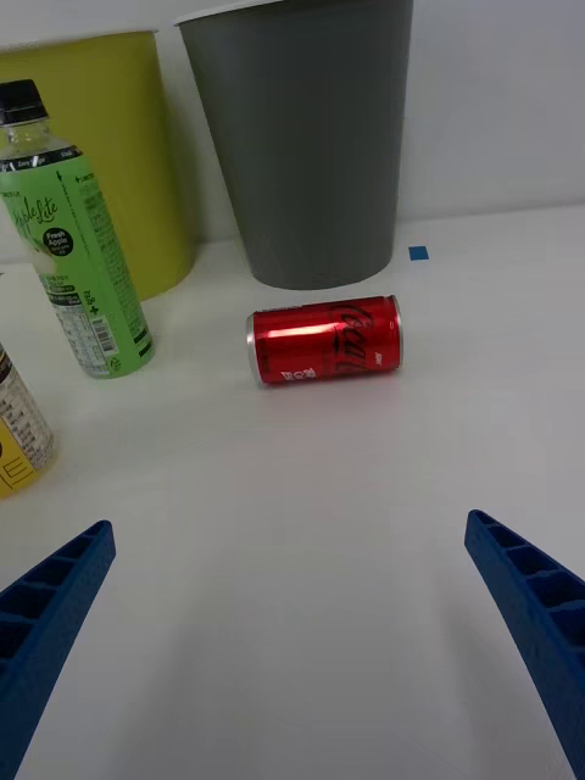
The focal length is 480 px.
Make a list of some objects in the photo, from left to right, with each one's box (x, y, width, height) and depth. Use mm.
- green plastic bottle: [0, 79, 155, 299]; 300 mm
- yellow trash bin: [0, 30, 194, 270]; 394 mm
- gray trash bin: [177, 0, 235, 289]; 367 mm
- red soda can: [247, 296, 156, 89]; 321 mm

